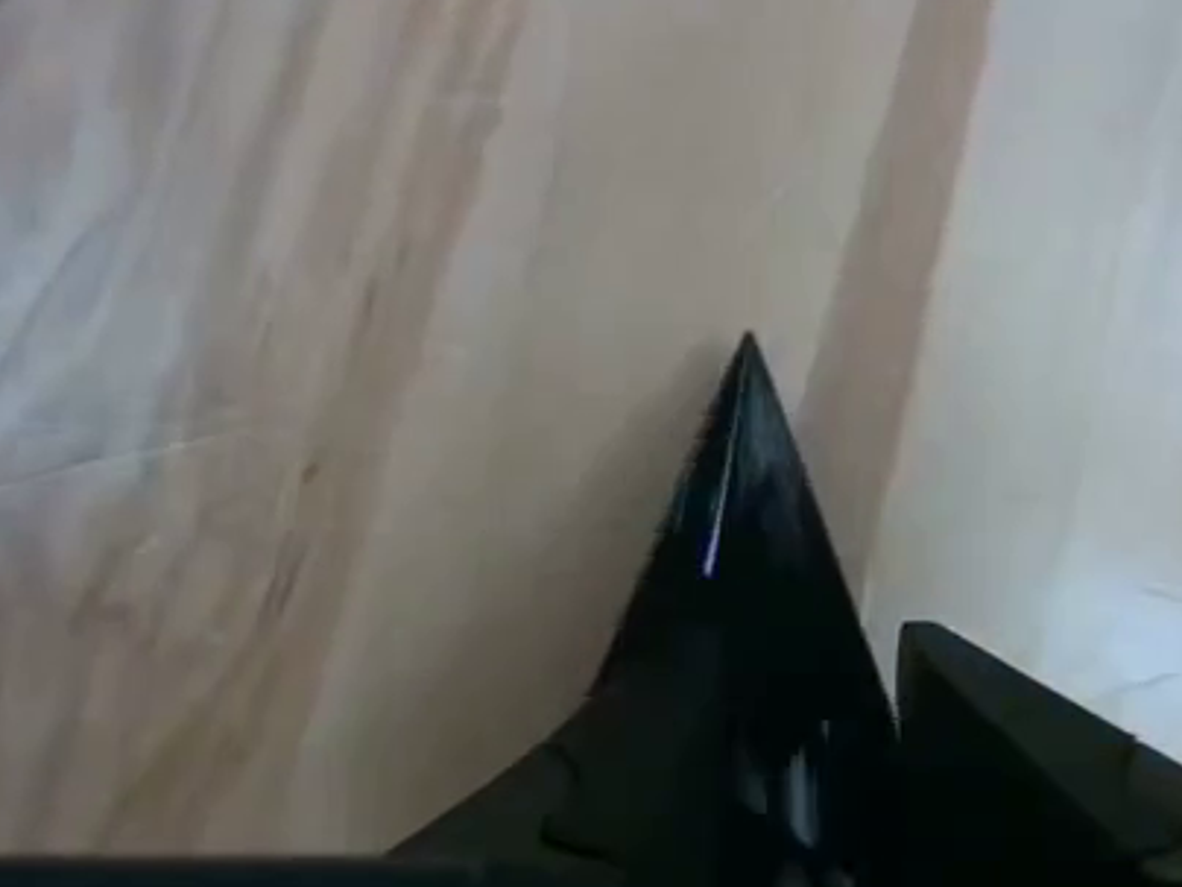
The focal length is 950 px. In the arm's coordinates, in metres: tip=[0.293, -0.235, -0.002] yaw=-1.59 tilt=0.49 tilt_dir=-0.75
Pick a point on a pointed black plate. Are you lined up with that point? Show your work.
Pointed black plate: at (735, 645)
Going straight down, the gripper lands at: (813, 672)
Gap right in the picture ≈ -0.011 m
Gap up in the picture ≈ 0.004 m
Picture right, in the arm's axes = (cos(yaw), sin(yaw)) = (cos(-1.59), sin(-1.59)) = (-0.019, -1.000)
Picture up, in the arm's axes = (-sin(yaw), cos(yaw)) = (1.000, -0.019)
Move = gap right × picture right + gap up × picture up = -0.011 × (-0.019, -1.000) + 0.004 × (1.000, -0.019) = (0.004, 0.011) m
Target = tip + move = (0.293, -0.235) + (0.004, 0.011) = (0.297, -0.224) m
Distance to move = √(0.004² + 0.011²) = 0.012 m
Lined up (within 0.02 m)? 0.012 < 0.02, so yes
